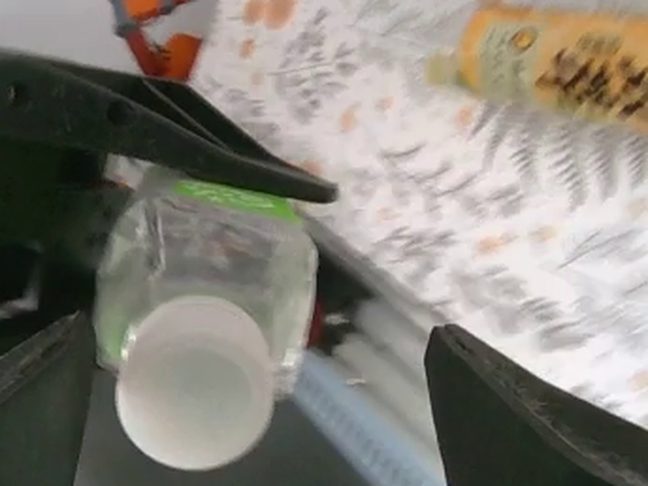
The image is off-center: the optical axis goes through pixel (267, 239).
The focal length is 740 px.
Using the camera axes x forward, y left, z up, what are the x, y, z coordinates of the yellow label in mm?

[378, -193, 86]

